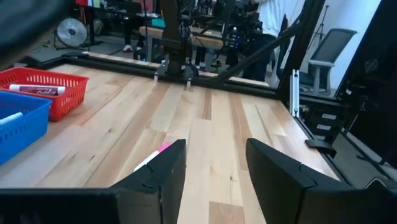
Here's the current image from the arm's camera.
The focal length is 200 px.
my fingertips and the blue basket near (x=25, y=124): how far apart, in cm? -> 30.8 centimeters
